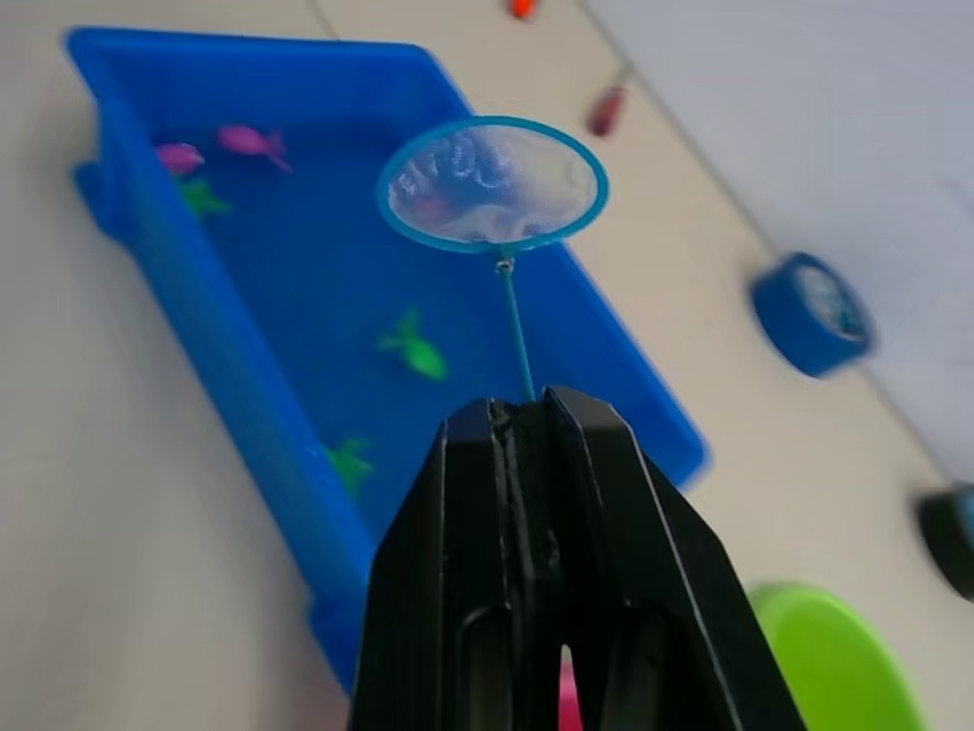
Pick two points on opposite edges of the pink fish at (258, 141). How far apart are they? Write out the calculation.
Physical span ≈ 3.4 cm
Opposite edges: (221, 128), (285, 152)
Span in pixels = √((285 - 221)² + (152 - 128)²) = 68 px
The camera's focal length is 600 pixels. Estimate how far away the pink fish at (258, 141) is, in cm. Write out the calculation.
Distance from the camera = focal length · physical span / span in pixels = 600 · 3.4 / 68 = 30.0 cm
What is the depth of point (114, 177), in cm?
24.5
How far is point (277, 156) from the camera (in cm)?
31.9
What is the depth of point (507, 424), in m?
0.081
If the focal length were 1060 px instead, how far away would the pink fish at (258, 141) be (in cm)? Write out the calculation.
Distance from the camera = focal length · physical span / span in pixels = 1060 · 3.4 / 68 = 53.0 cm
